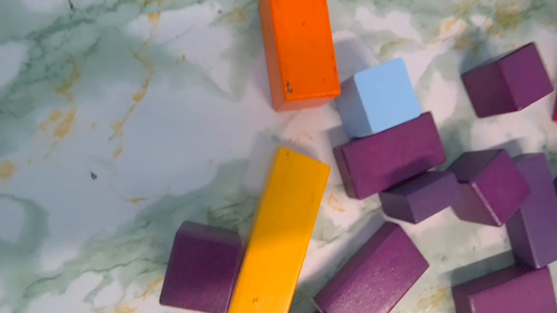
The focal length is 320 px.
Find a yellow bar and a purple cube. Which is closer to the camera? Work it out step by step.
Yellow bar: pixel (274, 249), depth ≈ 15.9 cm
Purple cube: pixel (201, 267), depth ≈ 13.8 cm
Comparison: 13.8 < 15.9
Closer: purple cube
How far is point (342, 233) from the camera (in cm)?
18.3
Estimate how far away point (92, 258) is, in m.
0.15
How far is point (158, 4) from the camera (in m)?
0.17
